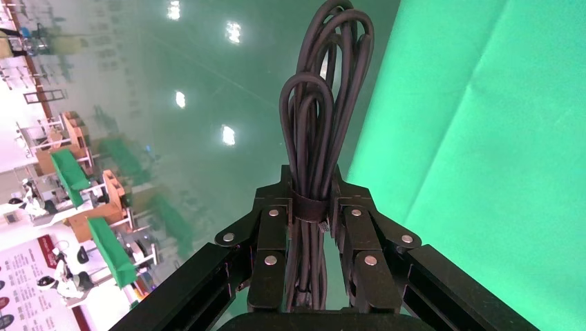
The image puts the surface at (414,194) at a depth of 44.3 centimeters.
From the lens, the surface at (383,281) is about 8.7 centimeters away.
In this photo, of the surface at (453,14) and the surface at (520,303), the one closer to the camera is the surface at (453,14).
The surface at (520,303) and the surface at (304,98) are 44.9 centimeters apart.
Of the surface at (276,236) and the surface at (304,98), nearest the camera position is the surface at (276,236).
The surface at (333,118) appears at a camera distance of 13.3 centimeters.
The estimated distance from the surface at (414,194) to the surface at (383,281) is 38.7 centimeters.
